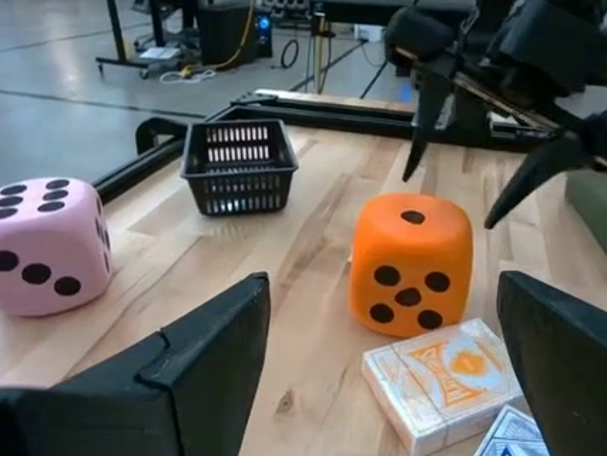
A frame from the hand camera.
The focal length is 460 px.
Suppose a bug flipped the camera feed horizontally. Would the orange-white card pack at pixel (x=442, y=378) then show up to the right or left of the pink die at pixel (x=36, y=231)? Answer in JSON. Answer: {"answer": "left"}
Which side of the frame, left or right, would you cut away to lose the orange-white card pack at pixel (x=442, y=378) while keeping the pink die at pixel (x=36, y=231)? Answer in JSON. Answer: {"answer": "right"}
